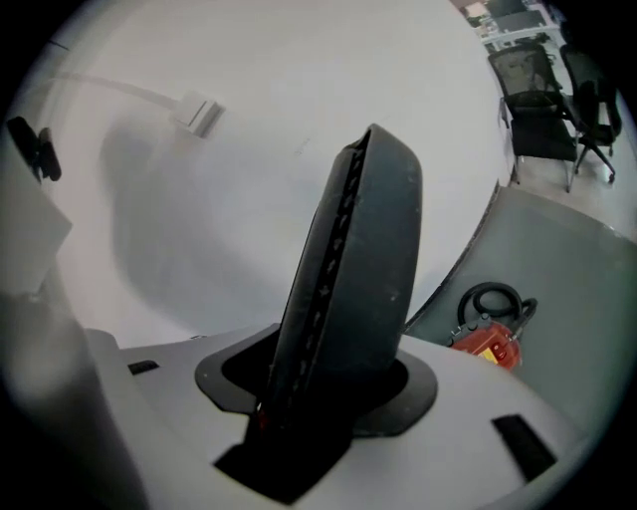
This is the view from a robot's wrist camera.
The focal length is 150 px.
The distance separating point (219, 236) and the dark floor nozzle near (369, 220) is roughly 0.42 m.
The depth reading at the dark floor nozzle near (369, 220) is 0.06 m.
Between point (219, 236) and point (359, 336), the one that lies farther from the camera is point (219, 236).
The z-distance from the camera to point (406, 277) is 0.07 m.
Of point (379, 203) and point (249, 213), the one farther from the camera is point (249, 213).
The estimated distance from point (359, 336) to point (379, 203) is 0.06 m.
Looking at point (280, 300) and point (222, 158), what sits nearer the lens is point (222, 158).
